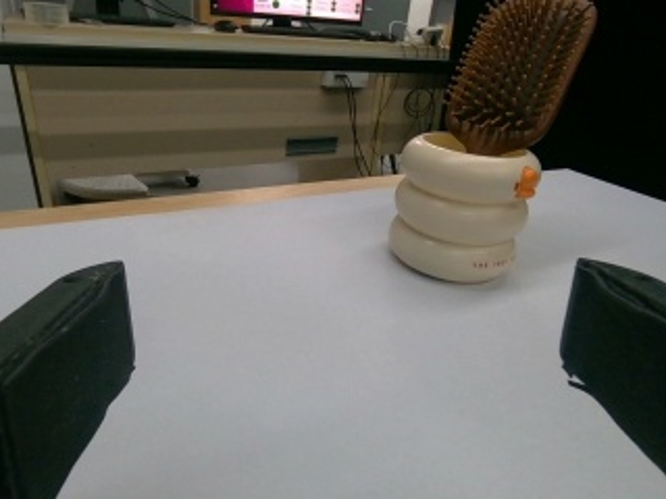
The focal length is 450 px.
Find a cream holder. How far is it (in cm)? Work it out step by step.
Location: (465, 192)
Edge pixels: (395, 195), (525, 223)
Span in pixels = sqrt((525 - 395)^2 + (223 - 195)^2) = 133 px
Real span: about 9.7 cm
Distance = focal length * real span / span in pixels = 450 * 9.7 / 133 = 32.8 cm
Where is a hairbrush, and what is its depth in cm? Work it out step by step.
Location: (531, 34)
Edge pixels: (467, 50), (565, 92)
Span in pixels = sqrt((565 - 467)^2 + (92 - 50)^2) = 107 px
Real span: about 7.9 cm
Distance = focal length * real span / span in pixels = 450 * 7.9 / 107 = 33.2 cm
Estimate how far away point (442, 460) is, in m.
0.205
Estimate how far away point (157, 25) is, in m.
1.437
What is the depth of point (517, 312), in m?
0.319
